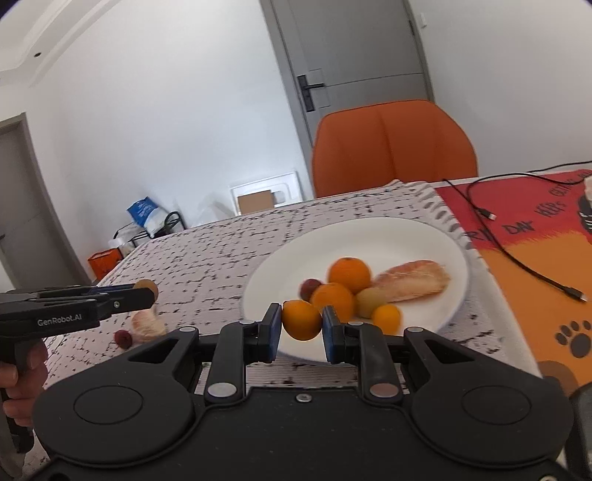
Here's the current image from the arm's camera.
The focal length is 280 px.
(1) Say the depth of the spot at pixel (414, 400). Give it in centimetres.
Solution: 5.1 cm.
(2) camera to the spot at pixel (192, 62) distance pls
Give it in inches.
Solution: 56.4 in.
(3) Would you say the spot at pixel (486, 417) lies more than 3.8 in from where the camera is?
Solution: No.
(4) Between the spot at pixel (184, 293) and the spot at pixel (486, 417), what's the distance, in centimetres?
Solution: 37.4 cm.
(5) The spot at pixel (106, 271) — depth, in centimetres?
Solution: 212.7 cm.
